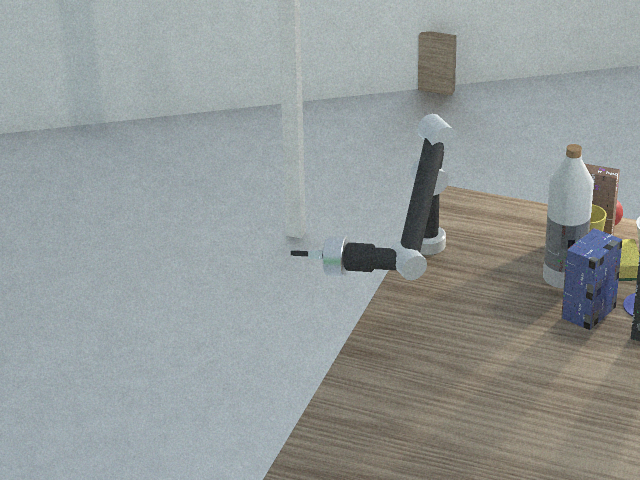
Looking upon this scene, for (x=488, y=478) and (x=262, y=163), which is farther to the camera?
(x=262, y=163)

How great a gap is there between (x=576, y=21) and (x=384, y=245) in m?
1.36

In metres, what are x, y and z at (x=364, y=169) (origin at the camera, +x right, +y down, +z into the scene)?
(0.150, -0.237, 5.636)

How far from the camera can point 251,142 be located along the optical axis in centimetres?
579.8

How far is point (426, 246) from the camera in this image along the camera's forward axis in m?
3.54

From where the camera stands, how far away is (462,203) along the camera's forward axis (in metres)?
3.73

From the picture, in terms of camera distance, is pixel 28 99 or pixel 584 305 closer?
pixel 584 305

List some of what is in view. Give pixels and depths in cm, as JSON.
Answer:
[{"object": "box", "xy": [591, 278], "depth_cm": 326.3}]

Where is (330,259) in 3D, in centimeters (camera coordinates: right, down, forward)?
(2.1, 3.9, 336.6)

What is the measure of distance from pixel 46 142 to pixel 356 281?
1370 millimetres

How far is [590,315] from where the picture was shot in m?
3.31

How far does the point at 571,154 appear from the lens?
3.31 metres

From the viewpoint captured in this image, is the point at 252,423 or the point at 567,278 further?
the point at 252,423

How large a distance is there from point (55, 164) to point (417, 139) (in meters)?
1.25

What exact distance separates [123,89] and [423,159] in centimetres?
265.1

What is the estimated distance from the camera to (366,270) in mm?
3377

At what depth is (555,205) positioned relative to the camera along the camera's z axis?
335.4 centimetres

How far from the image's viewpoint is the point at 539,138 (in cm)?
578.5
